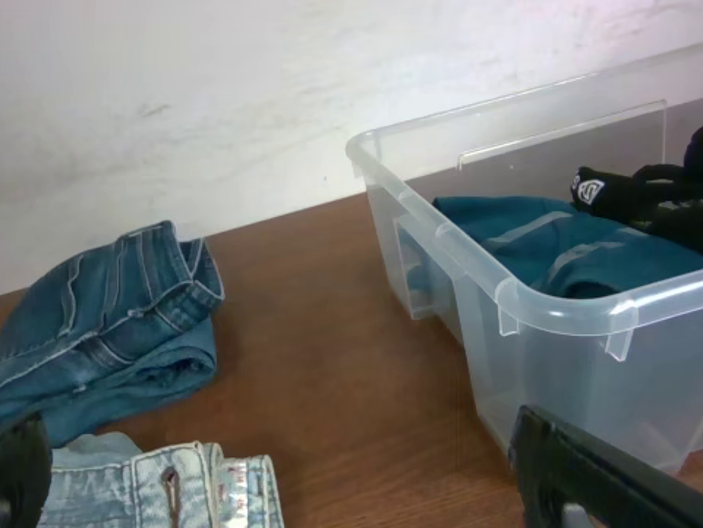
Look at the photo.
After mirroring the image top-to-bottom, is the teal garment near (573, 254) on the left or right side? Right
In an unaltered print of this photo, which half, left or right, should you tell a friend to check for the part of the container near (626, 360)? Right
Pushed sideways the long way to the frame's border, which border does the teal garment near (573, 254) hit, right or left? Left
